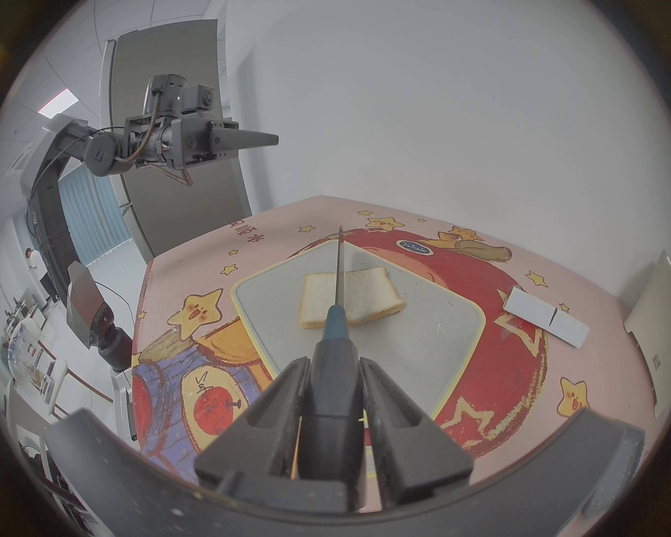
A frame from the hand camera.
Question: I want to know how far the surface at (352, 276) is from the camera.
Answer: 20.6 centimeters

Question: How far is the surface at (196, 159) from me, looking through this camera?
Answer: 13.9 centimeters

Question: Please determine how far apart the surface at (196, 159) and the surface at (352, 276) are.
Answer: 21.3 centimeters

